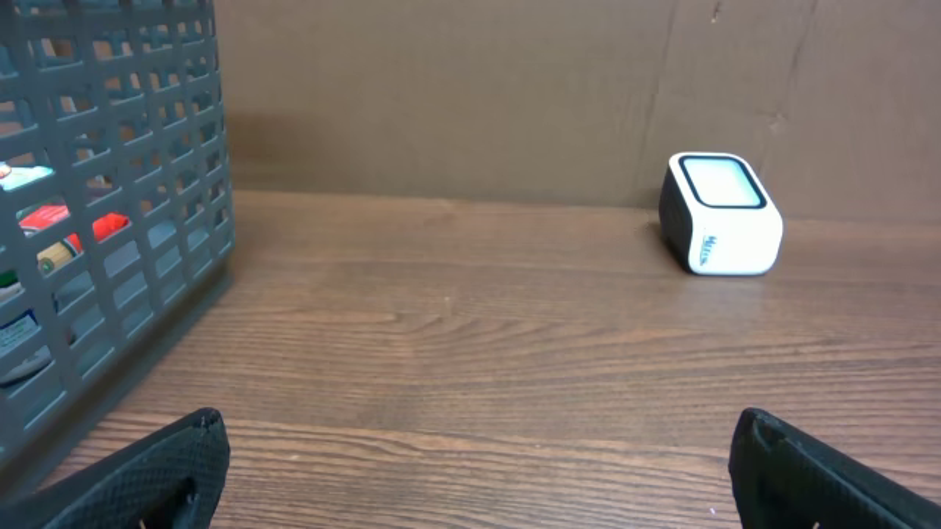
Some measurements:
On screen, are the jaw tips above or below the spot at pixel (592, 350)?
Below
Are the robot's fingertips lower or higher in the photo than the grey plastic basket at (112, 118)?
Lower
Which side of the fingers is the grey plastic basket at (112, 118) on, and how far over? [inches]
Left: 8 in
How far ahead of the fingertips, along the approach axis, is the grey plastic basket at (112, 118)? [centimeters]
20 cm
